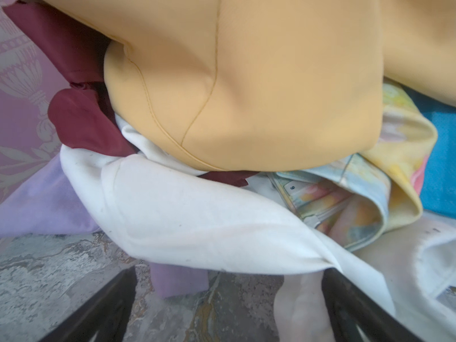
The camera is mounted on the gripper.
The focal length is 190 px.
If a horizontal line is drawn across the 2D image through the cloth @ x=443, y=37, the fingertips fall below it.
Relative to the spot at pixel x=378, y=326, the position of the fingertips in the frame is higher.
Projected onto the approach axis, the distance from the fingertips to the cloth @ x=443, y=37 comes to 6.3 cm.
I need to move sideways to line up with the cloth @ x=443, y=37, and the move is 12.1 cm right.
